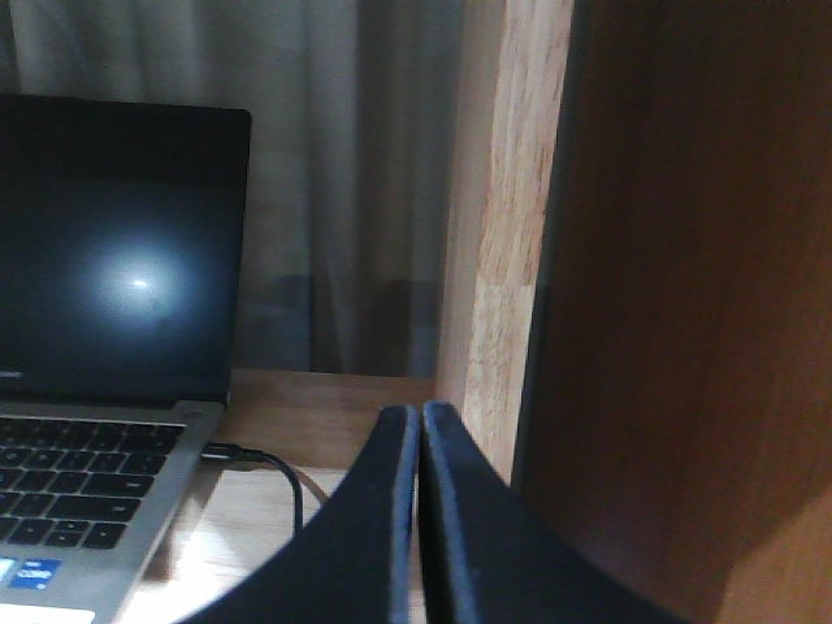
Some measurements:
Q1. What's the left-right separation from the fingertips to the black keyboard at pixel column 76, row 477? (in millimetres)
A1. Left: 187 mm

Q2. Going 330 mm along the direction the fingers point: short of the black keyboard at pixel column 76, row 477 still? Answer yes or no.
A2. No

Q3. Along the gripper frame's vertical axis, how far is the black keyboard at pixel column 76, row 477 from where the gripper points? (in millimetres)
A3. Down: 156 mm

